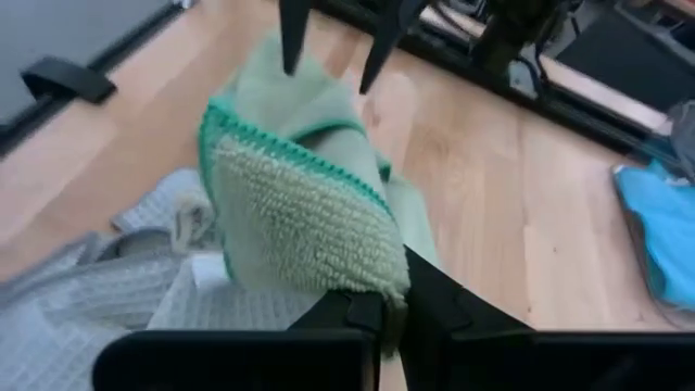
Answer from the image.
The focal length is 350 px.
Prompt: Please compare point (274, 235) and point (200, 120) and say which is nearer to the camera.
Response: Point (274, 235)

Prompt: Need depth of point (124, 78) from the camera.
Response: Roughly 0.303 m

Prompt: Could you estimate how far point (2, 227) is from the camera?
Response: Roughly 0.215 m

